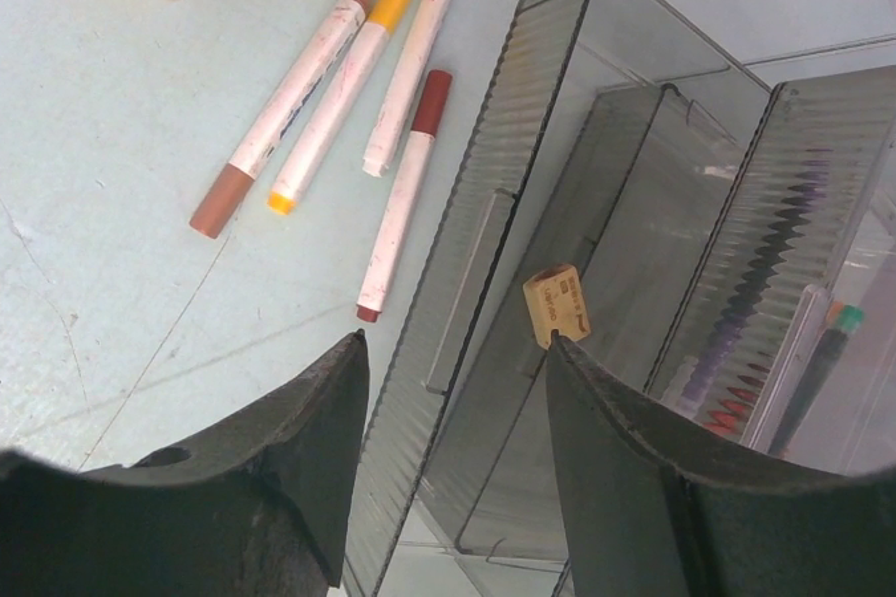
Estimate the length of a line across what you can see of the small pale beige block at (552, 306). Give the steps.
Physical size ≈ 2.4 cm
Edges: (529, 312), (582, 299)
Size in the image = √((582 - 529)² + (312 - 299)²) = 55 px
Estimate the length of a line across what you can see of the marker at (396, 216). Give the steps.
Physical size ≈ 12.3 cm
Edges: (365, 321), (441, 71)
Size in the image = √((441 - 365)² + (321 - 71)²) = 261 px
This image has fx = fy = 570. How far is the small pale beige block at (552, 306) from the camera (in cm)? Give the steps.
Distance = focal length × physical size / size in the image = 570 × 2.4 / 55 = 24.9 cm
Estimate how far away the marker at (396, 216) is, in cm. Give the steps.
Distance = focal length × physical size / size in the image = 570 × 12.3 / 261 = 26.9 cm
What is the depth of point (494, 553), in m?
0.265
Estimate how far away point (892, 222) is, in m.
0.279
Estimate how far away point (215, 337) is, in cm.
25.0
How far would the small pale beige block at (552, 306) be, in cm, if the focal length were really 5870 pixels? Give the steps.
Distance = focal length × physical size / size in the image = 5870 × 2.4 / 55 = 256.1 cm
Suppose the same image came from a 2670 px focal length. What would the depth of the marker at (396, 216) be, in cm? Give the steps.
Distance = focal length × physical size / size in the image = 2670 × 12.3 / 261 = 125.8 cm
